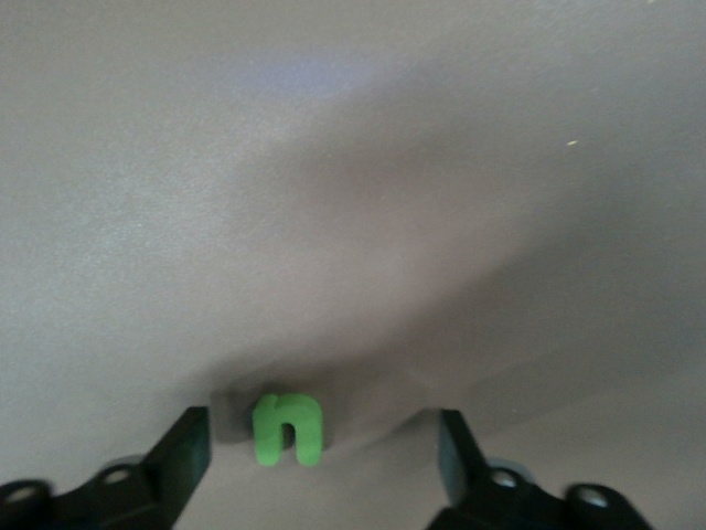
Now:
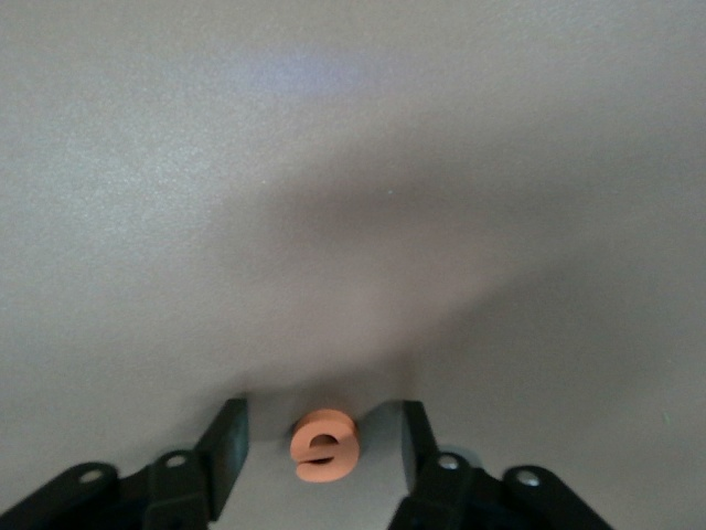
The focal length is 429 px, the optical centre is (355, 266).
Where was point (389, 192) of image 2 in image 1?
[437, 445]
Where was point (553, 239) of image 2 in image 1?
[595, 471]
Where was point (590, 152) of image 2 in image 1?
[627, 396]
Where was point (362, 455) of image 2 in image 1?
out of view
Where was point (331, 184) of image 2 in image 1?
[383, 443]
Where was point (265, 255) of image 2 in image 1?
[328, 503]
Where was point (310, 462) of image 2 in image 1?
out of view
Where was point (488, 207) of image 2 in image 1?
[530, 450]
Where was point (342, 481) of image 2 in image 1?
out of view
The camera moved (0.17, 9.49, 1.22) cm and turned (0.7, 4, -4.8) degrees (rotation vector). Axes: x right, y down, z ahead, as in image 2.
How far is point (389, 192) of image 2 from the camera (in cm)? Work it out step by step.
Same point in image 1: (437, 445)
Lens distortion: small
Without the rotation = (437, 445) rotated by (-0.7, -4, 4.8) degrees = (391, 454)
Disparity in y = 454 − 192 = 262 px
Pixels from centre = 454 − 266 = 188 px
Depth = (focal length × move down − pixels from centre × move ahead) / disparity = (429 × 9.49 − 188 × 1.22) / 262 = (4071.21 − 229.36) / 262 = 3841.85 / 262 = 14.7 cm
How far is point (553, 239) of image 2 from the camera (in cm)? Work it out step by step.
Same point in image 1: (595, 471)
Lens distortion: small
Without the rotation = (595, 471) rotated by (-0.7, -4, 4.8) degrees = (541, 488)
Disparity in y = 488 − 239 = 249 px
Pixels from centre = 488 − 266 = 222 px
Depth = (focal length × move down − pixels from centre × move ahead) / disparity = (429 × 9.49 − 222 × 1.22) / 249 = (4071.21 − 270.84) / 249 = 3800.37 / 249 = 15.3 cm
